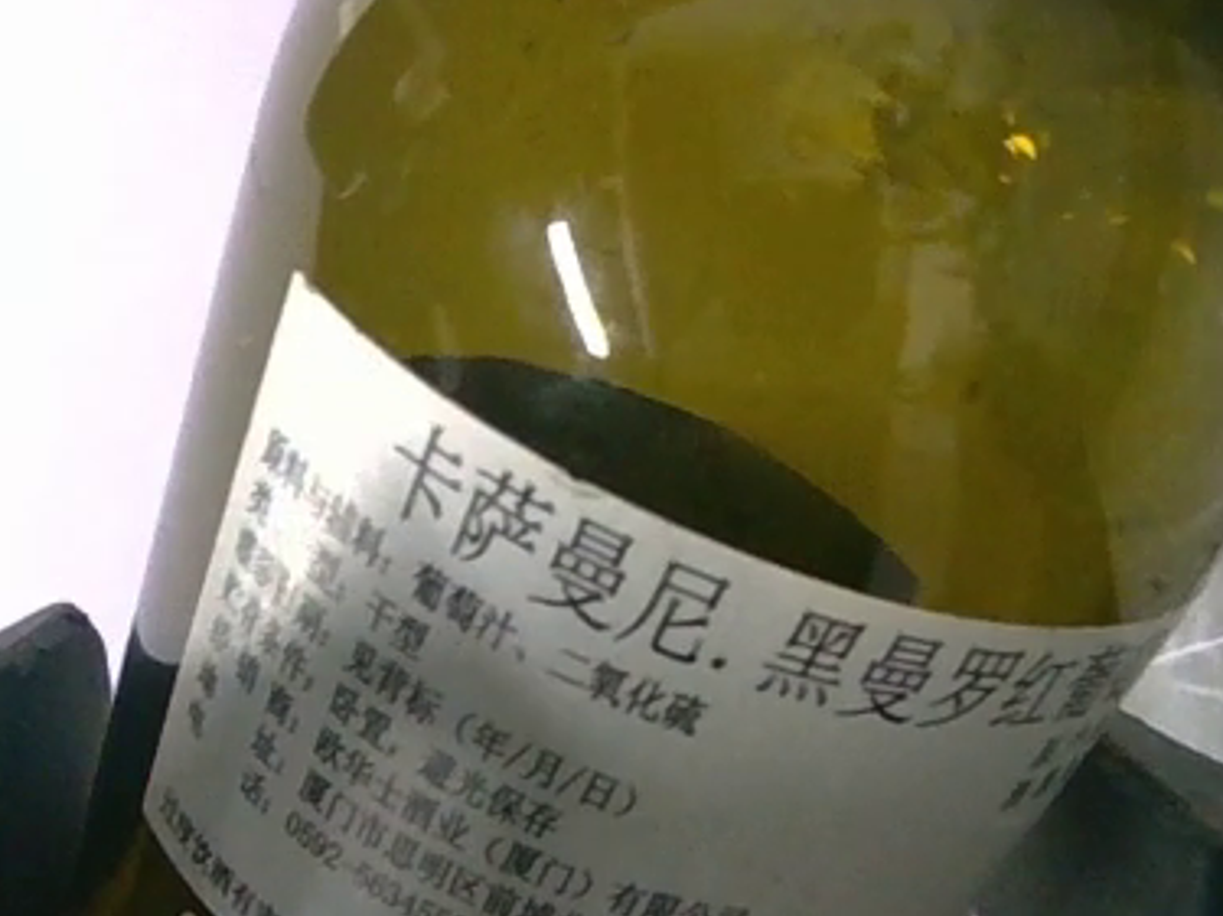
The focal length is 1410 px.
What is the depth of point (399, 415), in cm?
8.5
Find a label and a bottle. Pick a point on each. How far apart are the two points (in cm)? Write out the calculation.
Label: at (601, 793), depth ≈ 8.7 cm
Bottle: at (774, 288), depth ≈ 7.8 cm
Gap across the image ≈ 3.1 cm
Depth gap = 8.7 − 7.8 = 0.9 cm
Straight-line distance = √(gap across the image² + depth gap²) = √(3.1² + 0.9²) = 3.2 cm
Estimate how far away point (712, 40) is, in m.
0.078
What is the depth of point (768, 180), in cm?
7.8
